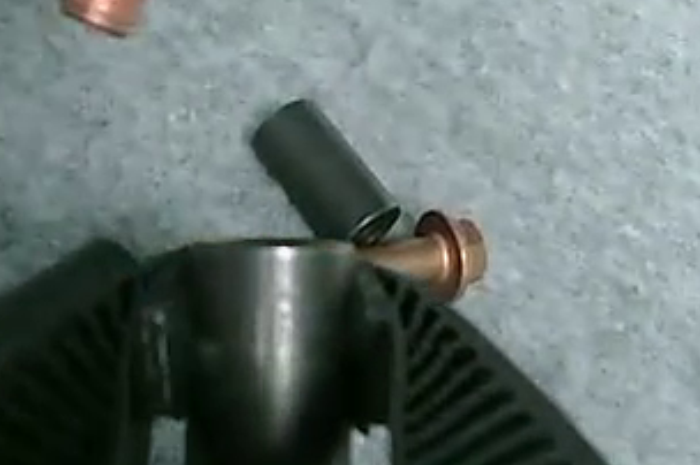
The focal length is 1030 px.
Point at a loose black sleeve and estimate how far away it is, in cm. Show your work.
Pixel: (323, 171)
Edges: (272, 113), (374, 241)
Apparent size = √((374 − 272)² + (241 − 113)²) = 164 px
Real size ≈ 3.6 cm
Depth = focal length × real size ÷ apparent size = 1030 × 3.6 ÷ 164 = 22.6 cm
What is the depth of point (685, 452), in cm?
22.8
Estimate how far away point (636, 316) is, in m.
0.25
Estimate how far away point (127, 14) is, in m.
0.12
